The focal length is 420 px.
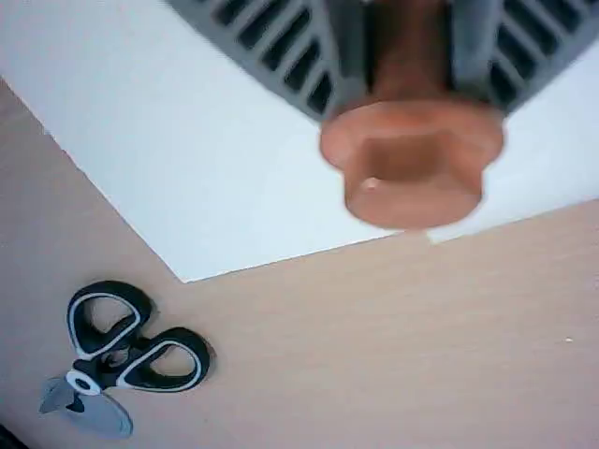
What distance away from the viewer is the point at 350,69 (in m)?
0.063

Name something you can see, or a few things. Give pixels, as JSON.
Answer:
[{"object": "bolt", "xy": [412, 168]}]
